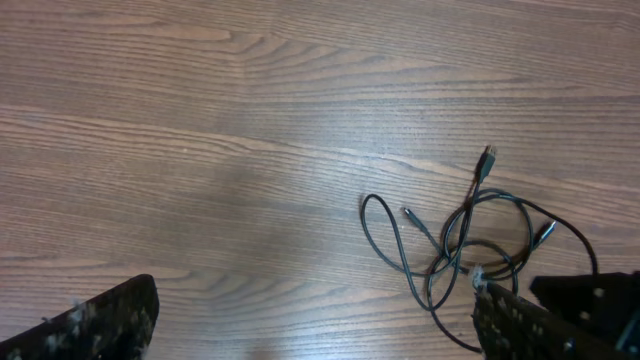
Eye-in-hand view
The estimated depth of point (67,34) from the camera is 37.1 cm.
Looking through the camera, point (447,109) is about 40.0 cm away.
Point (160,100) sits 37.7 cm from the camera.
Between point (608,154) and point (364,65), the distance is 33.5 cm.
